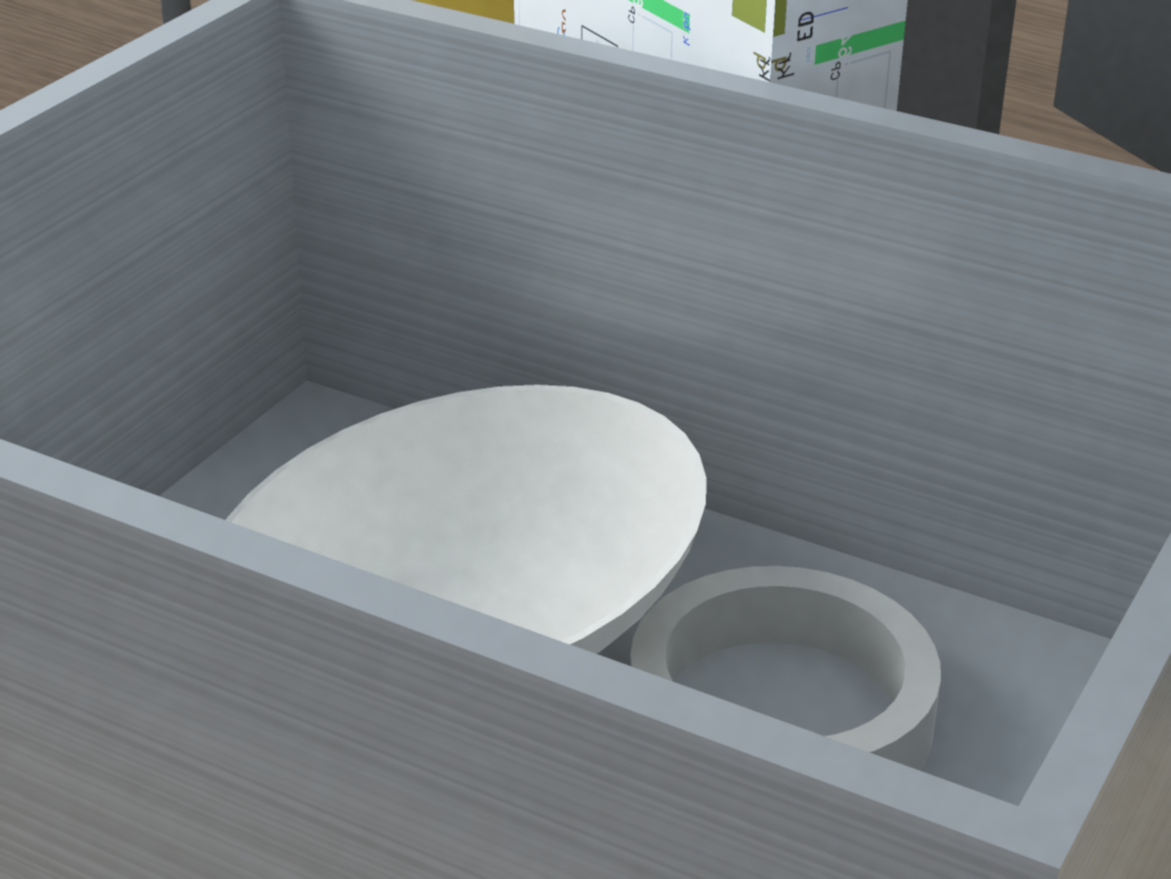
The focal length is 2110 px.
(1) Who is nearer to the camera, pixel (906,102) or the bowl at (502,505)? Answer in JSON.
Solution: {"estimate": "bowl at (502,505)"}
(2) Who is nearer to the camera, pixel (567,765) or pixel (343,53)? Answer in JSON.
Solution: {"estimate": "pixel (567,765)"}
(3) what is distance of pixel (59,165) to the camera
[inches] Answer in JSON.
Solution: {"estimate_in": 26.9}
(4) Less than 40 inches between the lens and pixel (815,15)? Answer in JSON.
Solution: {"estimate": true}
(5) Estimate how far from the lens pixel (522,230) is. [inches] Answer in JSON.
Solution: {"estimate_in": 29.9}
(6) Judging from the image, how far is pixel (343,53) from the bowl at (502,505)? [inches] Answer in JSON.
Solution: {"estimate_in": 6.8}
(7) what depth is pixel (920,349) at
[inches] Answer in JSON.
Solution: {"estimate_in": 27.6}
